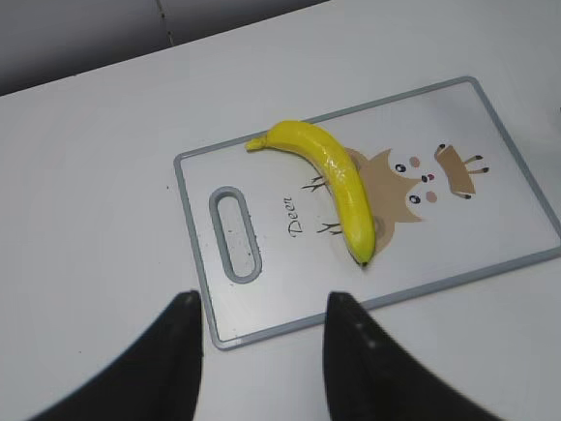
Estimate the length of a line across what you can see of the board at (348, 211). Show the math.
Physical size ≈ 35.7 cm
Endpoints: (195, 254), (525, 162)
Apparent size = √((525 − 195)² + (254 − 162)²) = 343 px
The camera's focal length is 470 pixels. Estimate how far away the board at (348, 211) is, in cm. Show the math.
Distance = focal length × physical size / apparent size = 470 × 35.7 / 343 = 48.9 cm
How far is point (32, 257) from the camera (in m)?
0.518
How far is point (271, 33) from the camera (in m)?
0.605
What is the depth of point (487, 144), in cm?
51.0
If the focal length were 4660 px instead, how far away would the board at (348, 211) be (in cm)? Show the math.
Distance = focal length × physical size / apparent size = 4660 × 35.7 / 343 = 485.0 cm
